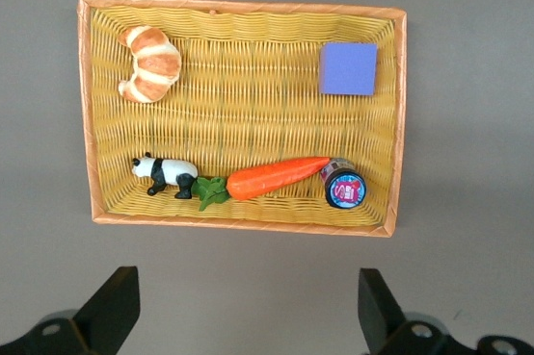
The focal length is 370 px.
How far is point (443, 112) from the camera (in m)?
0.517
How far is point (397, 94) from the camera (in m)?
0.451
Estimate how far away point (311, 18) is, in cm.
45.3
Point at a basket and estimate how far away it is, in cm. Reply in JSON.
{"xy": [246, 106], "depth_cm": 51.7}
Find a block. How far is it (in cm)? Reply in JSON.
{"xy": [347, 63], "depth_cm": 44.5}
